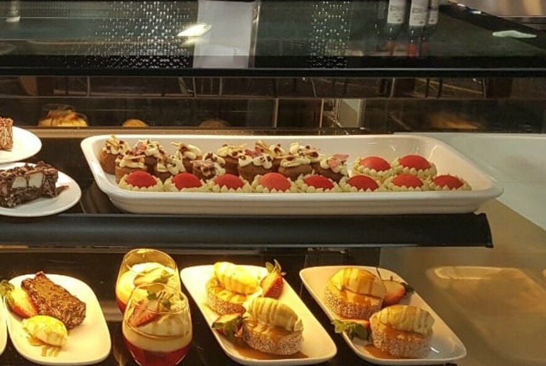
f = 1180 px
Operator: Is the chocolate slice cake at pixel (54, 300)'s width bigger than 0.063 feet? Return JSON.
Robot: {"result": true}
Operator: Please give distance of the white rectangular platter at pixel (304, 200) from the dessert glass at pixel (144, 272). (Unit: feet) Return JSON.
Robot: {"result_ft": 1}
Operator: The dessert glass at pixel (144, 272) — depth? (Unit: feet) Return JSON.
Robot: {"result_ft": 5}
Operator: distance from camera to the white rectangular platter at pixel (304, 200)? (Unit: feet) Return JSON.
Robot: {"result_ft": 4}
